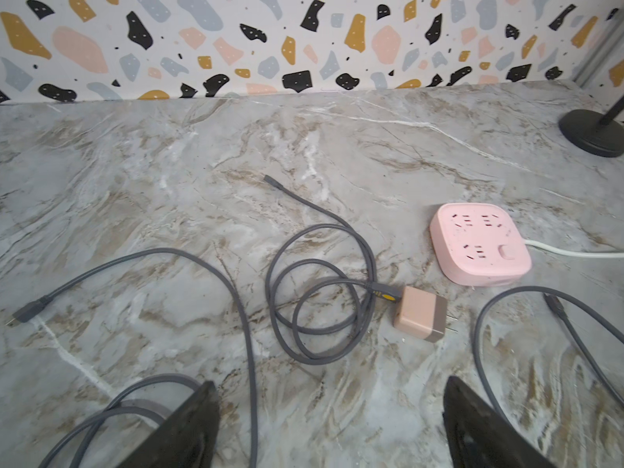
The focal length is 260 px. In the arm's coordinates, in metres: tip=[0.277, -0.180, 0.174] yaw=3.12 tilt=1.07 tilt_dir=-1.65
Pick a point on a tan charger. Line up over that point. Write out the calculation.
Tan charger: pixel (419, 318)
Spot straight below the gripper: (310, 418)
Error right in the picture ≈ 0.102 m
Error up in the picture ≈ 0.075 m
Picture right, in the arm's axes = (cos(yaw), sin(yaw)) = (cos(3.12), sin(3.12)) = (-1.000, 0.022)
Picture up, in the arm's axes = (-sin(yaw), cos(yaw)) = (-0.022, -1.000)
Move = error right · picture right + error up · picture up = 0.102 · (-1.000, 0.022) + 0.075 · (-0.022, -1.000) = (-0.104, -0.073) m
Goal = tip + move = (0.277, -0.180) + (-0.104, -0.073) = (0.173, -0.253) m
Length of the move = √((-0.104)² + (-0.073)²) = 0.127 m
Lined up already (within 0.02 m)? 0.127 ≥ 0.02, so no
